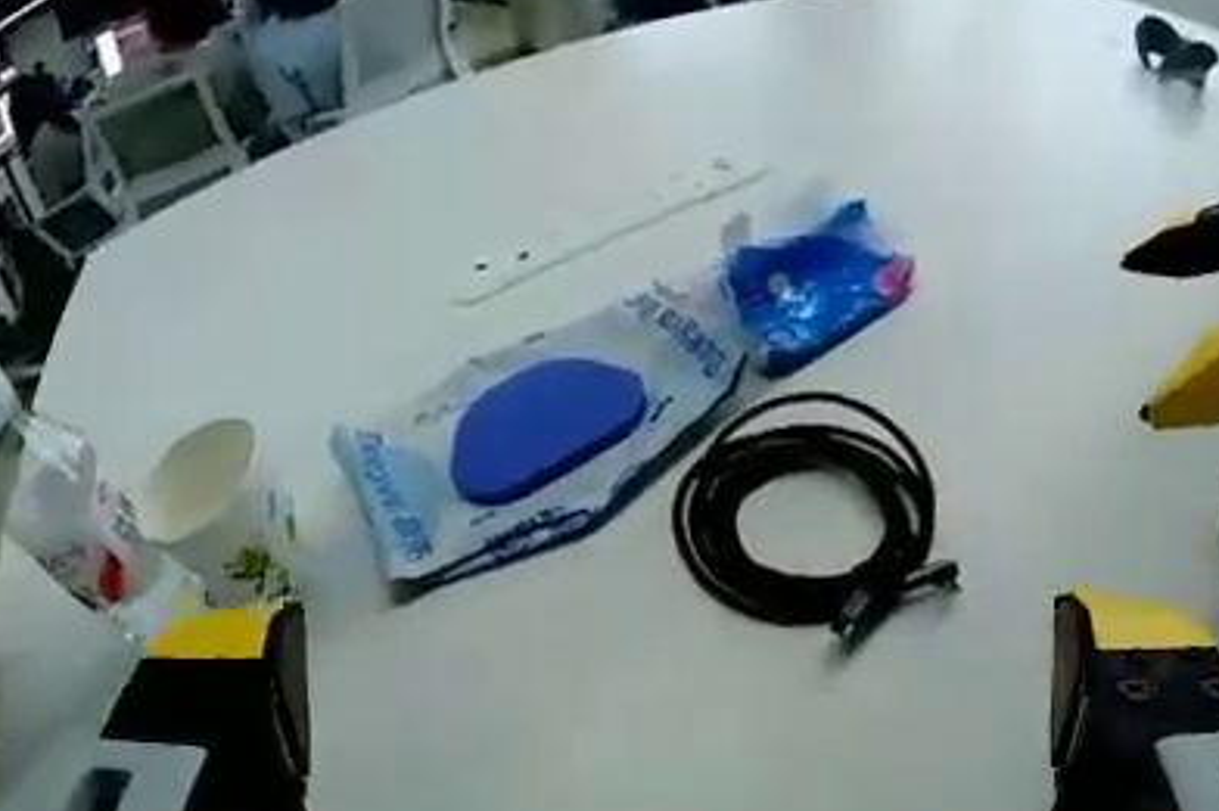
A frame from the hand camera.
Report the depth value at the blue lid. Answer in centimetres. Just the number.
33
So how long's the blue lid in centimetres? Just the number.
11
Who's closer to the camera, the blue packet at [803, 293] or the paper cup at [209, 511]?
paper cup
What is the distance between the camera and the white power strip in centimetres? Just the number.
49
